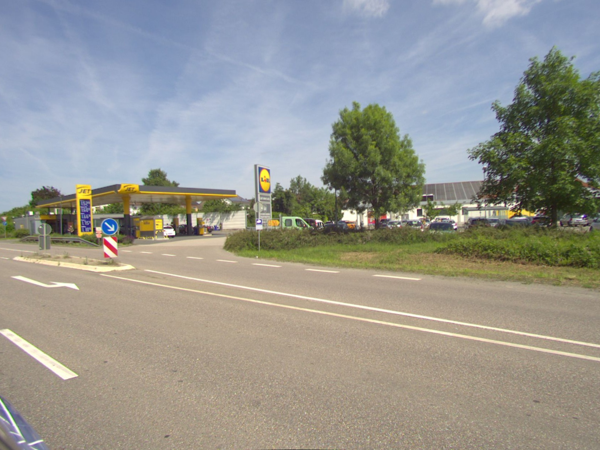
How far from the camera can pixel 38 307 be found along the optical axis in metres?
7.37

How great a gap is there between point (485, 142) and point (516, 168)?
2.42 meters

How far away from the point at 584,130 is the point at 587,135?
1.80ft

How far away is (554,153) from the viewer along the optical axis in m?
17.0

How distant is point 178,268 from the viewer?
14509mm

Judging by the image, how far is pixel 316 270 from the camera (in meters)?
13.3

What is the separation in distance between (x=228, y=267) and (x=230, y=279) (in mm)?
3745

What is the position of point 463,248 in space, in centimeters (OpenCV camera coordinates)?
(665, 94, 1521)

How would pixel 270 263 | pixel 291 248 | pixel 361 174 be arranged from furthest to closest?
pixel 291 248
pixel 361 174
pixel 270 263

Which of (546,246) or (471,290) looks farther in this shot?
(546,246)

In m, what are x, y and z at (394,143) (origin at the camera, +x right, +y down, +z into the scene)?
(4.96, -4.16, 19.56)

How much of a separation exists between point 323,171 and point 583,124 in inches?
500

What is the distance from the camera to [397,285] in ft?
30.1

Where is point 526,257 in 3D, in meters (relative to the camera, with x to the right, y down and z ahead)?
(8.30, 1.14, 13.65)

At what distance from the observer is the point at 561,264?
12629mm

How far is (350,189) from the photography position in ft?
67.8

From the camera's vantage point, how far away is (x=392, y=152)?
63.2 feet

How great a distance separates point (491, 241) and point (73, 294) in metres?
14.3

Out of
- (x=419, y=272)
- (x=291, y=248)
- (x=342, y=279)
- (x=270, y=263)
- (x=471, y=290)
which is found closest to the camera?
(x=471, y=290)

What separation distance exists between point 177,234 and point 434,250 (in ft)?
152

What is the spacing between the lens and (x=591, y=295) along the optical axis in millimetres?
7575

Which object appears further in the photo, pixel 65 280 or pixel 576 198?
pixel 576 198

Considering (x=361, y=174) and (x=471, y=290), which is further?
(x=361, y=174)
